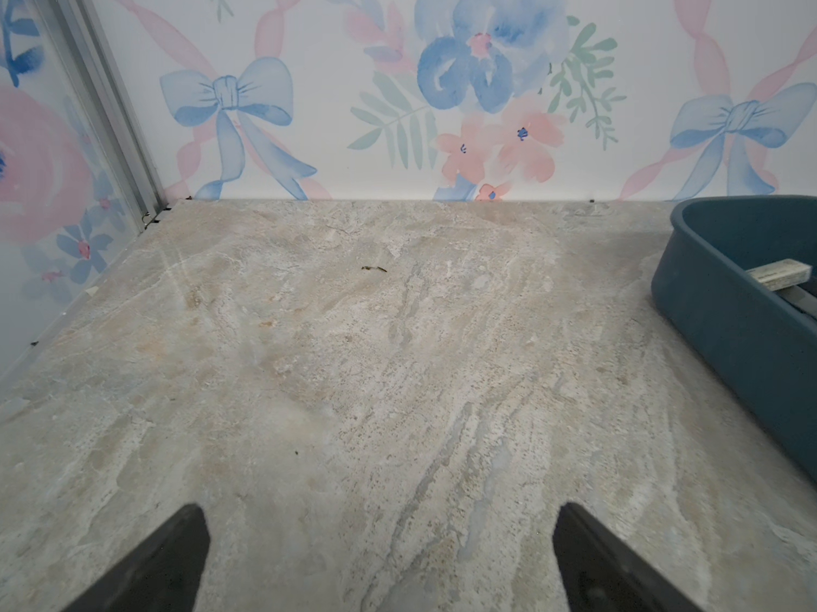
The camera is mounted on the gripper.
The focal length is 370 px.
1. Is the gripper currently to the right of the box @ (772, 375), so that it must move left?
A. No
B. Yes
A
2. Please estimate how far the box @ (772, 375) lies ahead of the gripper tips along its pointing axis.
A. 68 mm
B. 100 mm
B
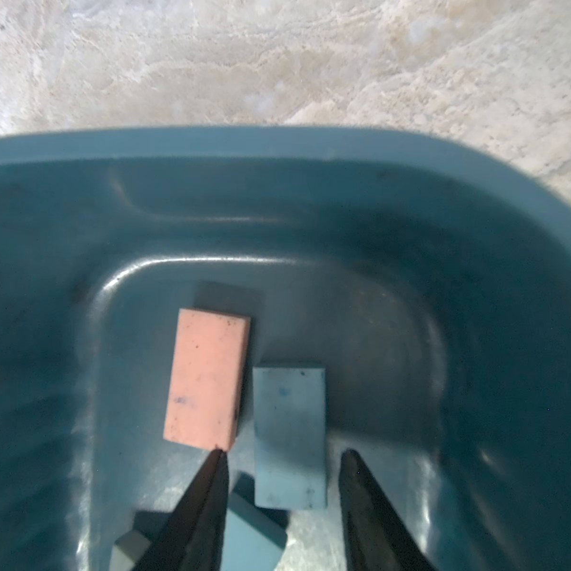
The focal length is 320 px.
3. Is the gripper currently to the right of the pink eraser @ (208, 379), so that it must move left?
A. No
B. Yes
B
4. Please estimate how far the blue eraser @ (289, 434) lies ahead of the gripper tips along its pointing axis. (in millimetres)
14 mm.
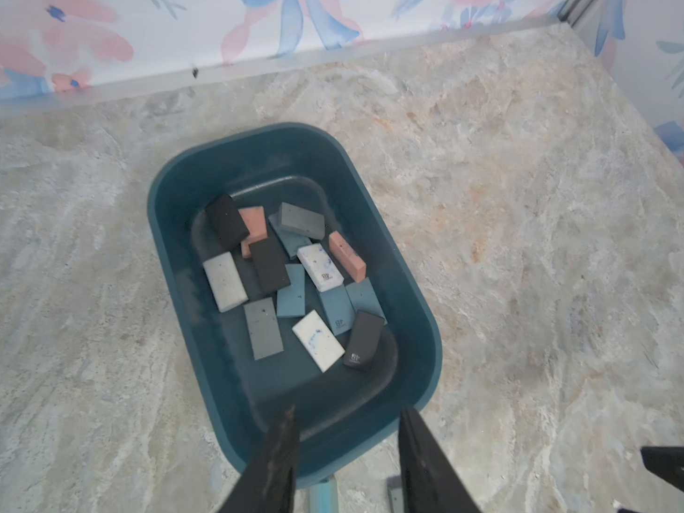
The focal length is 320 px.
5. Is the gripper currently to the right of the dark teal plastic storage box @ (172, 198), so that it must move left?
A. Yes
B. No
A
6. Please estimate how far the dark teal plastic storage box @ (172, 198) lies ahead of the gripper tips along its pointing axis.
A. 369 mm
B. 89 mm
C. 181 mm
C
